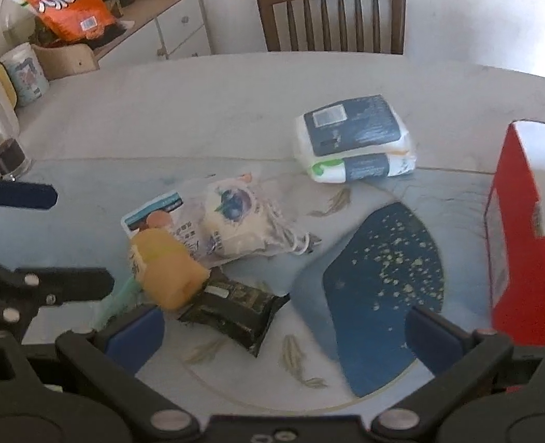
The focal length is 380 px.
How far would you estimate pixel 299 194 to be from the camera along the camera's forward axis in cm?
39.3

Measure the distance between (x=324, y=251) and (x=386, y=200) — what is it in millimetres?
87

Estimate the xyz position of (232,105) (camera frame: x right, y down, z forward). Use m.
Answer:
(-0.058, -0.168, 0.540)

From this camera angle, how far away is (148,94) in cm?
61.9

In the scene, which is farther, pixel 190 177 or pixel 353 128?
pixel 190 177

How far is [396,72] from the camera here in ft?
1.793

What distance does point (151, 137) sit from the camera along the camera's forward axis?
1.698 ft

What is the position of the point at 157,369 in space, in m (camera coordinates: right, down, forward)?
(-0.092, 0.118, 0.282)

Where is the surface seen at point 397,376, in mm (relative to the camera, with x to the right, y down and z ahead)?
(89, 112, 251)

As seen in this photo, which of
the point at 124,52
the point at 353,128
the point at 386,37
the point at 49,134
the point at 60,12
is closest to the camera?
the point at 353,128

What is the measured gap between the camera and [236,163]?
0.444 meters

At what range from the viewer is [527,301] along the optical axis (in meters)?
0.195

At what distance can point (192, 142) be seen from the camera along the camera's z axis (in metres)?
0.489

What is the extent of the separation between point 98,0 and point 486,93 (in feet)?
2.640

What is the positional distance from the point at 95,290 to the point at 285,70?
1.679 ft

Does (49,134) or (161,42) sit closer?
(49,134)

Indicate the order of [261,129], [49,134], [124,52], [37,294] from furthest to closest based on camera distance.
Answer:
[124,52] > [49,134] > [261,129] > [37,294]

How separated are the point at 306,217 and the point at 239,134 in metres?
0.173

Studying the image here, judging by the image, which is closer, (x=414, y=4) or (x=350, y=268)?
(x=350, y=268)

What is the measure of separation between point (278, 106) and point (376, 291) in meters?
0.313

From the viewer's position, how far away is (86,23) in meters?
0.746

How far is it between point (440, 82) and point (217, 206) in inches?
15.79

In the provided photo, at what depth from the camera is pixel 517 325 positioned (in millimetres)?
204
